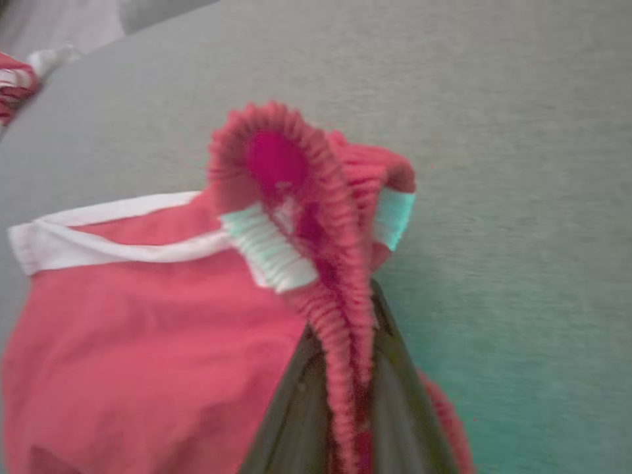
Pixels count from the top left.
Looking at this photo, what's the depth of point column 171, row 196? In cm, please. Approximately 22.0 cm
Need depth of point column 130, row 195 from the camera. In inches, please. Approximately 9.6 in
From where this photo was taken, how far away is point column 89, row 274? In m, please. Approximately 0.217 m
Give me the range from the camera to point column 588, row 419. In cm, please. Approximately 10.5 cm
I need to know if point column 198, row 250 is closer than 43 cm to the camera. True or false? True
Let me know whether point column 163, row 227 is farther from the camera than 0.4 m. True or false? False
